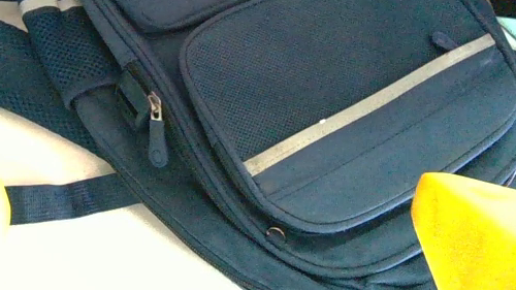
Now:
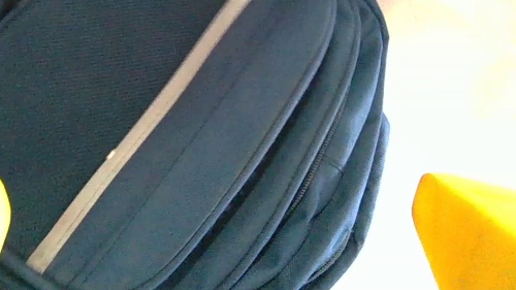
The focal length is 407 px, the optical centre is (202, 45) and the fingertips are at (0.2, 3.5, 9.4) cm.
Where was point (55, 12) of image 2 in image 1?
[300, 9]
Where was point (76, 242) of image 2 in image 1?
[283, 168]
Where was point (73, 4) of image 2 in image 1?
[316, 9]
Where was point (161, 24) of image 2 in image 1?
[378, 51]
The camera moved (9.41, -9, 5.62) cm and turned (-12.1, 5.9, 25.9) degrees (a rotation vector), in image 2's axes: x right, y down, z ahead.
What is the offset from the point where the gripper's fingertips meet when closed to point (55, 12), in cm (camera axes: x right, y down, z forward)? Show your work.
In image 1: (300, 9)
Lens distortion: small
With the camera's turn undone = (300, 9) rotated by (12.1, -5.9, -25.9) degrees = (216, -108)
Shift in x = 216 - 55 = 161 px
Pixels from centre = 216 - 202 = 14 px
Depth = (focal length * move right - pixels from centre * move ahead) / shift = (407 * 9.41 - 14 * 5.62) / 161 = (3829.87 - 78.68) / 161 = 3751.19 / 161 = 23.3 cm
Right of the camera = (x - centre x) * depth / focal length = (55 - 202) * 23.3 / 407 = -8.4 cm
Down from the camera = (y - centre y) * depth / focal length = (12 - 45) * 23.3 / 407 = -1.9 cm
Offset = (right, down, depth) - fingertips = (-8.4, -1.9, 23.3) - (0.2, 3.5, 9.4) = (-8.6, -5.4, 13.9) cm
Between the fingers? no
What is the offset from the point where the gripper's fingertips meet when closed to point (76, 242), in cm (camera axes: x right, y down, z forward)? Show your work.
In image 1: (283, 168)
Lens distortion: small
With the camera's turn undone = (283, 168) rotated by (12.1, -5.9, -25.9) degrees = (264, 44)
Shift in y = 44 - 242 = -198 px
Pixels from centre = 44 - 45 = -1 px
Depth = (focal length * move down - pixels from centre * move ahead) / shift = (407 * (-9) - (-1) * 5.62) / (-198) = (-3663 - (-5.62)) / (-198) = -3657.38 / (-198) = 18.5 cm
Right of the camera = (x - centre x) * depth / focal length = (76 - 202) * 18.5 / 407 = -5.7 cm
Down from the camera = (y - centre y) * depth / focal length = (242 - 45) * 18.5 / 407 = 9.0 cm
Offset = (right, down, depth) - fingertips = (-5.7, 9.0, 18.5) - (0.2, 3.5, 9.4) = (-5.9, 5.5, 9.1) cm
Between the fingers? no
